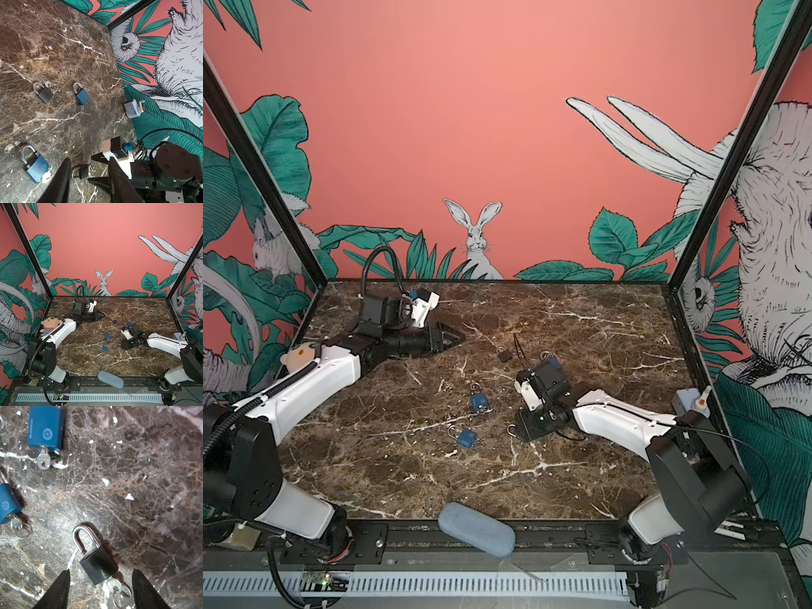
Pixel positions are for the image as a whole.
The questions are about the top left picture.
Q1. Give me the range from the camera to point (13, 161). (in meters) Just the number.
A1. 0.20

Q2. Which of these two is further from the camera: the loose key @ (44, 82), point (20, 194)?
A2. loose key @ (44, 82)

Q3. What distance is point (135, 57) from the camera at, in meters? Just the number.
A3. 0.71

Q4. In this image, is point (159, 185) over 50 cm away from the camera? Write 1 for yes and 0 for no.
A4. 0

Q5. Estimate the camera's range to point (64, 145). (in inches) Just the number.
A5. 12

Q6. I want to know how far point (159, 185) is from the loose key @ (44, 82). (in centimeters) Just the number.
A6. 35

